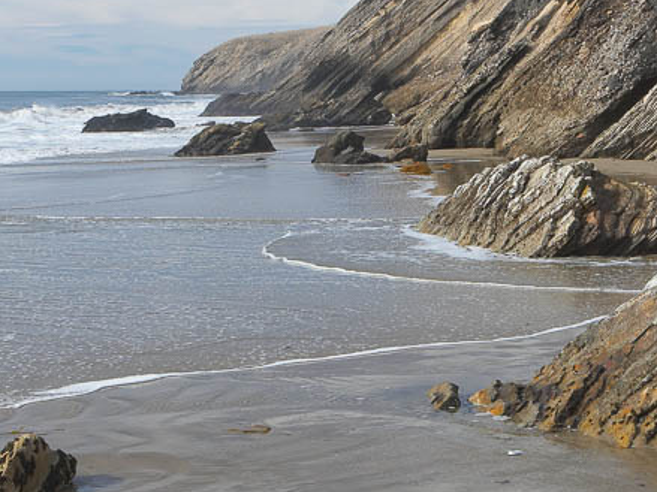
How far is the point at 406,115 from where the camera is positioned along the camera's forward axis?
4327 cm

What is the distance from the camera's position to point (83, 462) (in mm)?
5831

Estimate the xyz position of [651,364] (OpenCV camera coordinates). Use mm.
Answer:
(1832, 676, 5691)

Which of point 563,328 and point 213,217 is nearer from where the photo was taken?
point 563,328

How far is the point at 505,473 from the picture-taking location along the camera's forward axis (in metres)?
5.21

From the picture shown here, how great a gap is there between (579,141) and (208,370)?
1792 cm

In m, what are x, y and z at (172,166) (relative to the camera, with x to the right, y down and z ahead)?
(-4.04, -2.12, 28.31)

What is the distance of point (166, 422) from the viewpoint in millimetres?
6480

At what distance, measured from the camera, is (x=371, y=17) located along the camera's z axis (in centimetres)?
4856

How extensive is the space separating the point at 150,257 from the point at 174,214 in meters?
4.72

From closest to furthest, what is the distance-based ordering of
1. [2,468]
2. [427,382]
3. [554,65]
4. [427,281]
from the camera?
1. [2,468]
2. [427,382]
3. [427,281]
4. [554,65]

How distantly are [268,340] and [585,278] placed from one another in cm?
397

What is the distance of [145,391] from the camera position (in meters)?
7.20

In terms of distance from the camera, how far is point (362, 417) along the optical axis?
632 cm

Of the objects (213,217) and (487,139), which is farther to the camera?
(487,139)

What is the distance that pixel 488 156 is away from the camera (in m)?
26.2

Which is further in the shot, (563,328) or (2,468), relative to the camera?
(563,328)

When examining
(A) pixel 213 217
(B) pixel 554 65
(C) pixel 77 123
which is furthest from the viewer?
(C) pixel 77 123

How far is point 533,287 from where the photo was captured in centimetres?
1035

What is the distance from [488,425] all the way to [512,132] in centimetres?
2121

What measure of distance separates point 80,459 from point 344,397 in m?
1.73

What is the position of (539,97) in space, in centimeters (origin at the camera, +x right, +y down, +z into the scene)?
(536, -377, 2573)

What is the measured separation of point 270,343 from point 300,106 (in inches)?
1639
